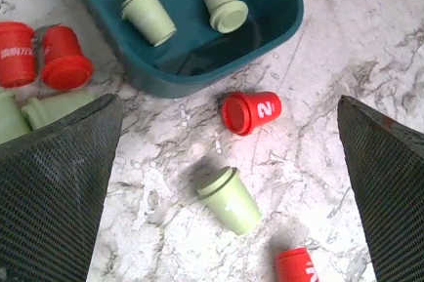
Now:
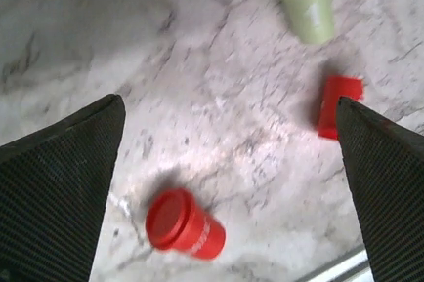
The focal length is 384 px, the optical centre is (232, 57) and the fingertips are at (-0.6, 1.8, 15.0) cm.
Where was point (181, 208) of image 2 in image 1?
out of view
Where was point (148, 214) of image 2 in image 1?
out of view
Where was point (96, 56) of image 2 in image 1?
out of view
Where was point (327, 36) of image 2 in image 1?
[258, 219]
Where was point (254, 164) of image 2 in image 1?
out of view
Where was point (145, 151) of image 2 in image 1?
out of view
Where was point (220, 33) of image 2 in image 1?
[161, 254]
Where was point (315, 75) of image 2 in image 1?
[264, 259]
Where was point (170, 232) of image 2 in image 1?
out of view
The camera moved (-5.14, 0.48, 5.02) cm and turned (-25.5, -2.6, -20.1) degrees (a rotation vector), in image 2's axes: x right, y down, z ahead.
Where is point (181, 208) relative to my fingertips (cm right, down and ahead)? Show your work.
Match in image 1: out of view, so can't triangulate
Depth ≈ 21.7 cm
Right of the camera = (x − centre x) × depth / focal length = (181 − 232) × 21.7 / 384 = -2.9 cm
Down from the camera = (y − centre y) × depth / focal length = (208 − 57) × 21.7 / 384 = 8.5 cm
Offset = (right, down, depth) − fingertips = (-2.9, 8.5, 21.7) − (-0.6, 1.8, 15.0) = (-2.3, 6.7, 6.7) cm
Would the fingertips close on that exact spot? no
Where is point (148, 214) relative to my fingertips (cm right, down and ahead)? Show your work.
Match in image 1: out of view, so can't triangulate
Depth ≈ 22.8 cm
Right of the camera = (x − centre x) × depth / focal length = (148 − 232) × 22.8 / 384 = -5.0 cm
Down from the camera = (y − centre y) × depth / focal length = (214 − 57) × 22.8 / 384 = 9.3 cm
Offset = (right, down, depth) − fingertips = (-5.0, 9.3, 22.8) − (-0.6, 1.8, 15.0) = (-4.4, 7.5, 7.8) cm
Would the fingertips close on that exact spot? no
